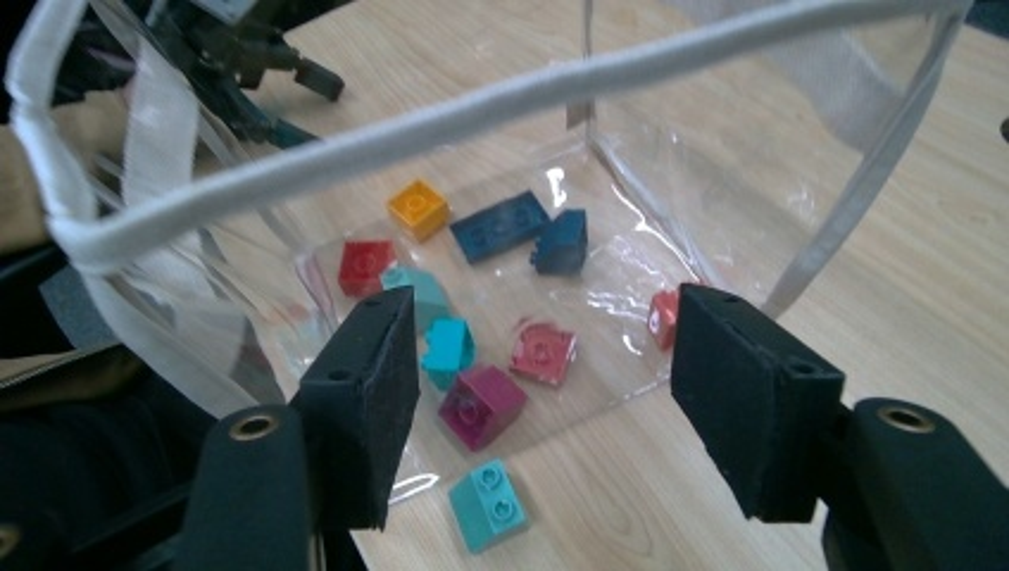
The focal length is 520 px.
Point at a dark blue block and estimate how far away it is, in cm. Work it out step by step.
Position in the image: (491, 231)
Edge pixels: (460, 245), (540, 208)
Span in the image = √((540 - 460)² + (245 - 208)²) = 88 px
Real span ≈ 6.0 cm
Distance from the camera = focal length · real span / span in the image = 520 · 6.0 / 88 = 35.5 cm
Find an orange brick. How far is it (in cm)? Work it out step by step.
Position in the image: (417, 208)
Edge pixels: (402, 191), (437, 226)
Span in the image = √((437 - 402)² + (226 - 191)²) = 49 px
Real span ≈ 3.6 cm
Distance from the camera = focal length · real span / span in the image = 520 · 3.6 / 49 = 38.2 cm
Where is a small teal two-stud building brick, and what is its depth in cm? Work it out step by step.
Position in the image: (489, 510)
Edge pixels: (470, 473), (499, 538)
Span in the image = √((499 - 470)² + (538 - 473)²) = 71 px
Real span ≈ 3.2 cm
Distance from the camera = focal length · real span / span in the image = 520 · 3.2 / 71 = 23.4 cm
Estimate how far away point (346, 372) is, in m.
0.072
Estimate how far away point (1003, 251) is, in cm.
31.2
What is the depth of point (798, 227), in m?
0.338
